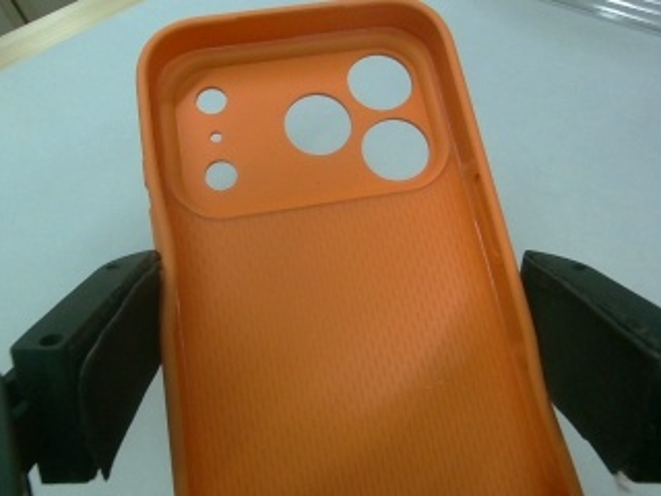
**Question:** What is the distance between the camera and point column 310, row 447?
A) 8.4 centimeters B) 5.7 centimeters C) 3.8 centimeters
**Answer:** A)

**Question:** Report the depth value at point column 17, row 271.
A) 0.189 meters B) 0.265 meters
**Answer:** A)

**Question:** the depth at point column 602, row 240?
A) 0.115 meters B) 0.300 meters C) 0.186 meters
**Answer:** C)

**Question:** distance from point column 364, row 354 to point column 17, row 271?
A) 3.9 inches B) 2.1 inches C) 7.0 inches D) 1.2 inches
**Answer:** C)

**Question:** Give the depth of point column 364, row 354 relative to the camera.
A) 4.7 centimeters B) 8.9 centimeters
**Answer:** B)

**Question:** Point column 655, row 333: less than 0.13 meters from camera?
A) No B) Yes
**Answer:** B)

